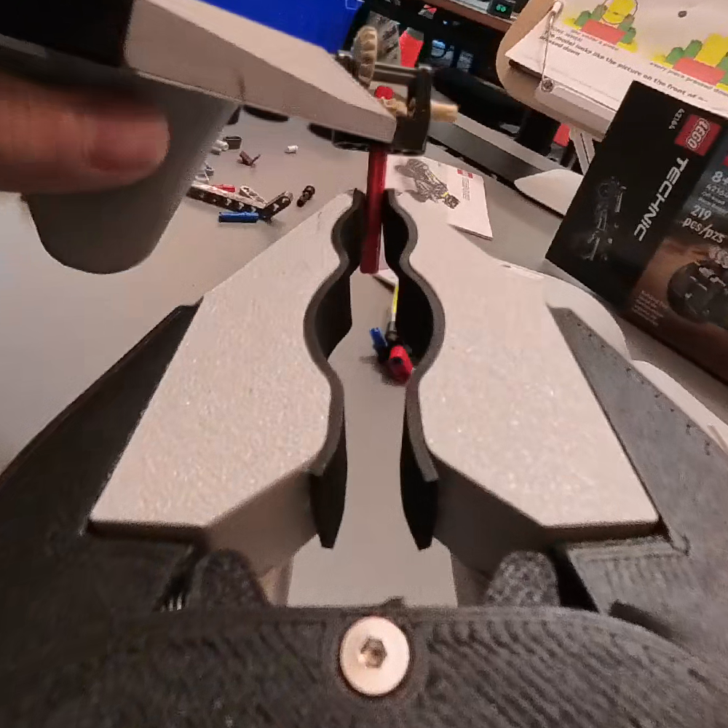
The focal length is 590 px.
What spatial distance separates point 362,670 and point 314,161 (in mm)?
440

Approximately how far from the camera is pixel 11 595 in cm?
6.4

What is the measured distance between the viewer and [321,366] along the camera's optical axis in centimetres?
8.6

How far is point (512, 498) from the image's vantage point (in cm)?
7.0

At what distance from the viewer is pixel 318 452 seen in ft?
0.25

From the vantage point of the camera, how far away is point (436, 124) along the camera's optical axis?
65.5 centimetres

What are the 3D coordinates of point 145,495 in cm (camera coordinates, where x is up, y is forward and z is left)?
(-1.3, 7.1, 2.4)

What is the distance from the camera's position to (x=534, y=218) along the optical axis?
0.50 meters

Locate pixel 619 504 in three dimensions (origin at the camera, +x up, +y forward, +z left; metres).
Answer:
(-0.014, 0.070, -0.029)

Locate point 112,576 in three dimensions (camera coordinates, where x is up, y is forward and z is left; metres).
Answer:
(-0.020, 0.065, 0.025)

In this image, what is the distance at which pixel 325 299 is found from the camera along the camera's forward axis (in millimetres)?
98

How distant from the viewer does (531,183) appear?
56.7 cm

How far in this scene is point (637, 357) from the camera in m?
0.36
